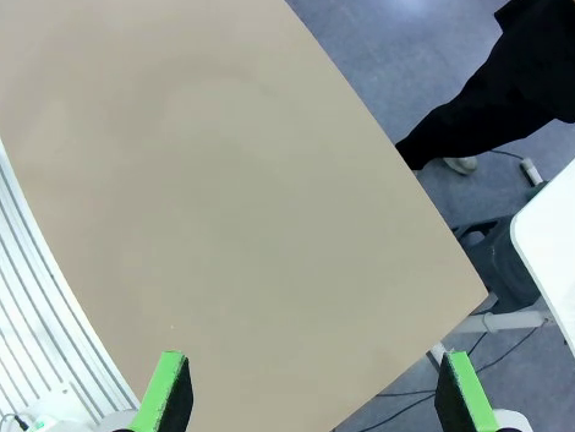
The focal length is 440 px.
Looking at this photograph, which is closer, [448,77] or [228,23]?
[228,23]

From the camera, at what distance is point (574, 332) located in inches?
31.21

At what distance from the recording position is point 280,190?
72.5 centimetres

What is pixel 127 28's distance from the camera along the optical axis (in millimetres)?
748

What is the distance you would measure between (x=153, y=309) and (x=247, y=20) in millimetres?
558

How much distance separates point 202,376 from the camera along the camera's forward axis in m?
0.621

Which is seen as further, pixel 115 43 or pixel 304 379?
pixel 115 43

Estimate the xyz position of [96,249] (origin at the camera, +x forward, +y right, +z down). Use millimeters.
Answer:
(637, -294, 47)

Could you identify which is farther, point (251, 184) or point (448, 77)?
point (448, 77)

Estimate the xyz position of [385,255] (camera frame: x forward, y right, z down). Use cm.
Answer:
(73.4, 16.6, 6.5)

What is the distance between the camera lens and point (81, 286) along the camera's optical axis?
0.618 m

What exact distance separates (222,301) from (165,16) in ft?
1.773

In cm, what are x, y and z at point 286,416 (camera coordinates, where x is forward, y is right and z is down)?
(62.9, -0.2, 30.5)

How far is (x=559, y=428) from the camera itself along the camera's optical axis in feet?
5.450

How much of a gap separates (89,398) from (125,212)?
346 mm

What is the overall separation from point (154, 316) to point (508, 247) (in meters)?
1.167

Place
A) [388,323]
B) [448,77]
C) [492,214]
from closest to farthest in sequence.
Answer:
[388,323] → [492,214] → [448,77]

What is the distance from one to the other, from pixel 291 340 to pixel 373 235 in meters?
0.224

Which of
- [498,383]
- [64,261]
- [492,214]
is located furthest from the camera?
[492,214]

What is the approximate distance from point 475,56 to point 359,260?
1.895 meters

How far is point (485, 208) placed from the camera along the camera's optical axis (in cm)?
186.3

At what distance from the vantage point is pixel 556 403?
169.1 cm

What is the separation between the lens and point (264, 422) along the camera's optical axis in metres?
0.619
